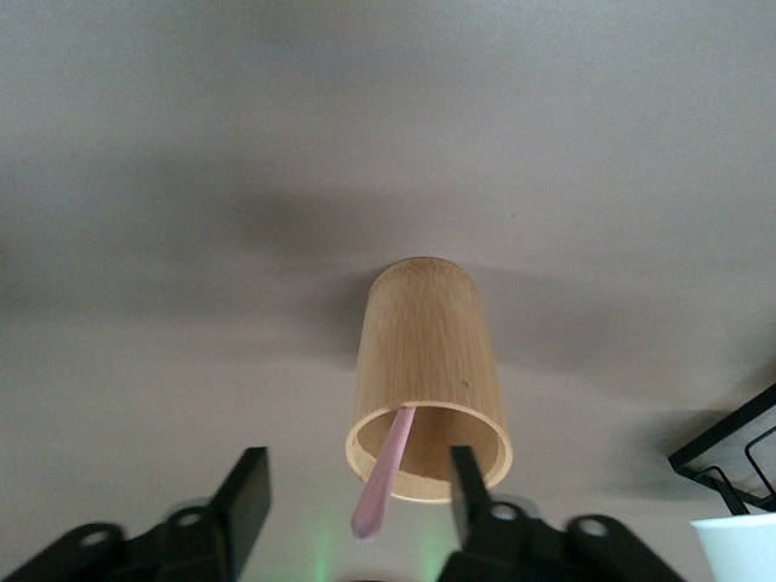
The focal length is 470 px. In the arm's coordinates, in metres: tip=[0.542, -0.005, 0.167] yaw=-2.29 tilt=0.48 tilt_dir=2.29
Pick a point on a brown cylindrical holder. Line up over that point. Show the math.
Brown cylindrical holder: at (427, 351)
Where the gripper would land: (360, 463)
Gap right in the image: about 0.025 m
Gap up in the image: about -0.012 m (as if seen from straight overhead; perspective puts the point's pixel above the landing spot)
Image right, in the arm's axes = (cos(yaw), sin(yaw)) = (cos(-2.29), sin(-2.29)) = (-0.659, -0.752)
Image up, in the arm's axes = (-sin(yaw), cos(yaw)) = (0.752, -0.659)
Move = gap right * image right + gap up * image up = 0.025 * (-0.659, -0.752) + (-0.012) * (0.752, -0.659) = (-0.025, -0.011) m
New position = tip + move = (0.542, -0.005) + (-0.025, -0.011) = (0.517, -0.016) m
Distance to move = sqrt((-0.025)^2 + (-0.011)^2) = 0.027 m
Lined up before moving (within 0.02 m)? 0.027 >= 0.02, so no
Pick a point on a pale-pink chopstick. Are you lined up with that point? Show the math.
Pale-pink chopstick: at (370, 509)
Where the gripper would land: (360, 463)
Gap right in the image: about 0.006 m
Gap up in the image: about 0.008 m (as if seen from straight overhead; perspective puts the point's pixel below the landing spot)
Image right, in the arm's axes = (cos(yaw), sin(yaw)) = (cos(-2.29), sin(-2.29)) = (-0.659, -0.752)
Image up, in the arm's axes = (-sin(yaw), cos(yaw)) = (0.752, -0.659)
Move = gap right * image right + gap up * image up = 0.006 * (-0.659, -0.752) + 0.008 * (0.752, -0.659) = (0.002, -0.010) m
New position = tip + move = (0.542, -0.005) + (0.002, -0.010) = (0.544, -0.015) m
Distance to move = sqrt(0.002^2 + (-0.010)^2) = 0.010 m
Lined up (within 0.02 m)? 0.010 < 0.02, so yes
